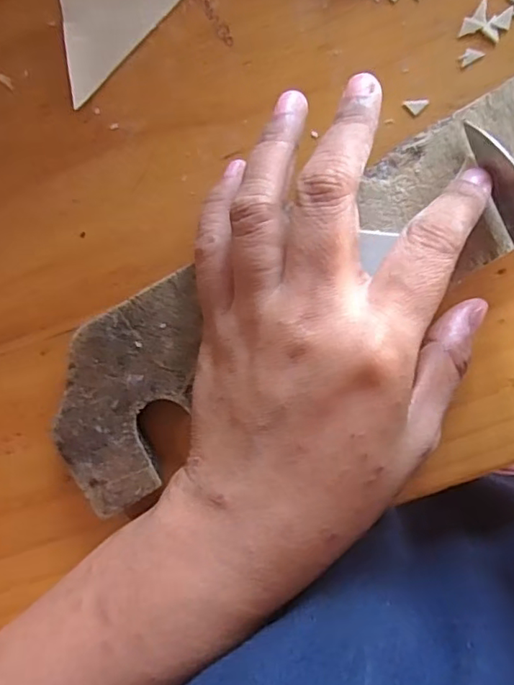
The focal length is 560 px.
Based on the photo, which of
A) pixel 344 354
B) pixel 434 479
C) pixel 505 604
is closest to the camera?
pixel 344 354

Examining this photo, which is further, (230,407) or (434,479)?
(434,479)

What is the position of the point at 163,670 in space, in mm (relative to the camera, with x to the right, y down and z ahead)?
(-30, 105, 180)

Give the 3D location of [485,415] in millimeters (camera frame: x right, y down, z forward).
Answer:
(93, 30, 225)

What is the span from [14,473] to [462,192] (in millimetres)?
204

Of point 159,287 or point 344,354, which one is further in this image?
point 159,287

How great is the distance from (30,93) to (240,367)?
13.8 centimetres

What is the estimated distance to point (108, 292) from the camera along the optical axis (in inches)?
8.78

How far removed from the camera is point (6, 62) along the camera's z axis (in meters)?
0.214

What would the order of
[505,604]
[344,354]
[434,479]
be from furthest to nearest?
[434,479] > [505,604] > [344,354]

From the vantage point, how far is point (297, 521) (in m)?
0.170

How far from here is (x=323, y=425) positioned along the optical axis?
165 mm

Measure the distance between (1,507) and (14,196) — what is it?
12.7 centimetres

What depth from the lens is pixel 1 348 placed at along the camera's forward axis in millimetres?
225

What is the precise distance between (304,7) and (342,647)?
0.227 m

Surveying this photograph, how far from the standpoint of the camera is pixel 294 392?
0.550ft

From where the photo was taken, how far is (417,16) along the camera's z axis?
0.209 meters

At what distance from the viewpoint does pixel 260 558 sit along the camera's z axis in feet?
0.567

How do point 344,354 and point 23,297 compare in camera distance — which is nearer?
point 344,354

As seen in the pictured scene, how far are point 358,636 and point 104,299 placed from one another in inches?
6.01

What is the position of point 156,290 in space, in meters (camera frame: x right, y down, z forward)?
(-0.037, -0.019, 0.207)

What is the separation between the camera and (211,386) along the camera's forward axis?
189mm

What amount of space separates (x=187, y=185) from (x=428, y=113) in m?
0.097
